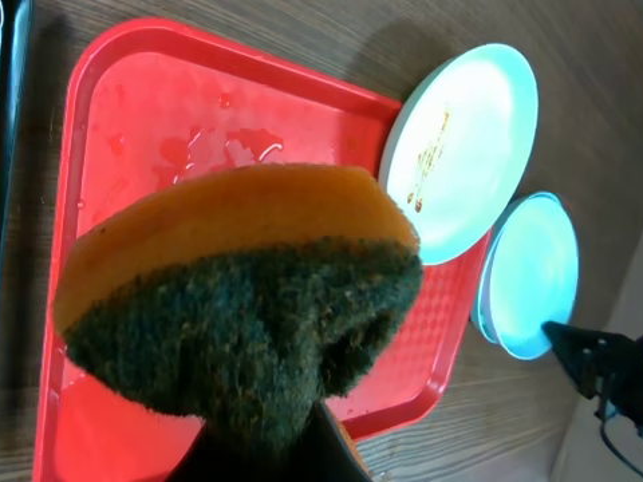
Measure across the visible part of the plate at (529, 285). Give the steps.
True size ~ 19.4 cm
Opposite edges: (510, 353), (555, 197)
Size in the image = sqrt((555 - 510)**2 + (353 - 197)**2) = 162 px
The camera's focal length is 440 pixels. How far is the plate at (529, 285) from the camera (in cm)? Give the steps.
Depth = focal length * true size / size in the image = 440 * 19.4 / 162 = 52.7 cm
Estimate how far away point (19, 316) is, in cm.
22.7
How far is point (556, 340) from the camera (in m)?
0.51
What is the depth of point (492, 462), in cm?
63.9
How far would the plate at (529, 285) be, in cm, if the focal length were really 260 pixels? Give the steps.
Depth = focal length * true size / size in the image = 260 * 19.4 / 162 = 31.1 cm
